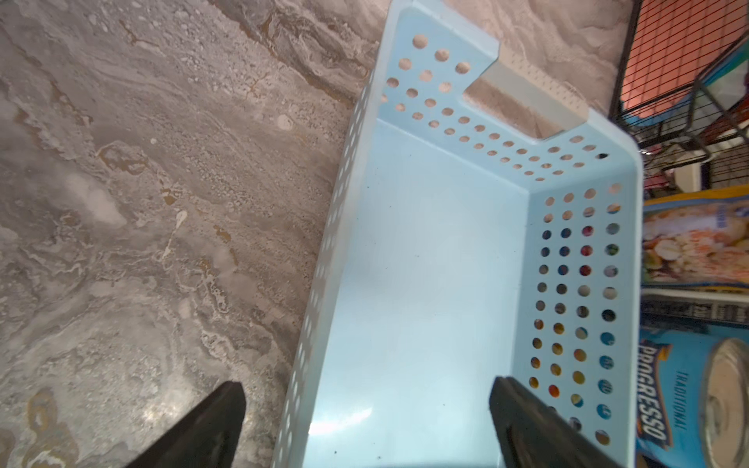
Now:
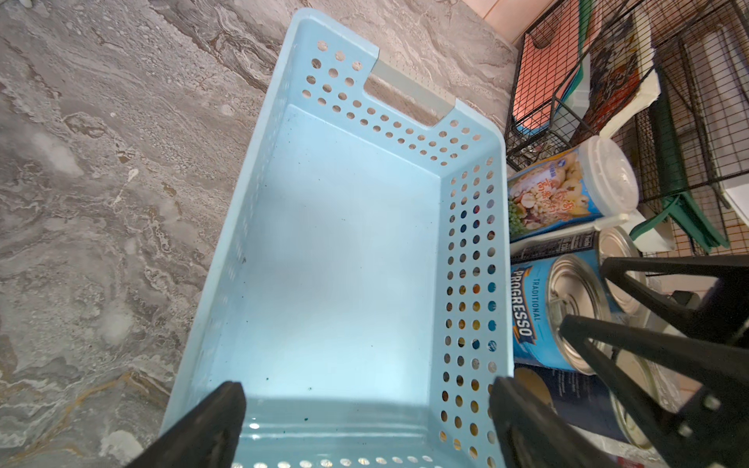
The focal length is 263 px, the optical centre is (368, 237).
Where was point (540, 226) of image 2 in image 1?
[675, 282]
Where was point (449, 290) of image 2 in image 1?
[537, 343]
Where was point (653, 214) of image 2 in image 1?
out of view
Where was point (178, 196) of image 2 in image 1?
[233, 242]
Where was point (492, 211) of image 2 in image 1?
[614, 261]
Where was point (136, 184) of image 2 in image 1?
[185, 230]
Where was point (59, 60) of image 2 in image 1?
[85, 71]
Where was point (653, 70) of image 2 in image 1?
out of view
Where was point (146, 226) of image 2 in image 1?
[200, 282]
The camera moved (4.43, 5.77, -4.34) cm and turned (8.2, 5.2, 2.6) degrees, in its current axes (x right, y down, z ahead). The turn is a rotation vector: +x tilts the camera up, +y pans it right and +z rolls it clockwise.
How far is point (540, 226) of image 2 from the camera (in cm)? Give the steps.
Same point in image 1: (675, 282)
Lens distortion: small
With the camera's turn undone = (675, 282) rotated by (-8.2, -5.2, -2.6) degrees = (634, 303)
Shift in x = 634 − 540 = 94 px
Pixels from centre = 634 − 368 = 266 px
Depth = (focal length × move right − pixels from centre × move ahead) ÷ shift = (263 × 4.43 − 266 × (-4.34)) ÷ 94 = (1165.09 − (-1154.44)) ÷ 94 = 2319.53 ÷ 94 = 24.7 cm
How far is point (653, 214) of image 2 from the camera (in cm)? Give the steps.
Same point in image 1: out of view, so can't triangulate
Estimated depth ≈ 38.4 cm
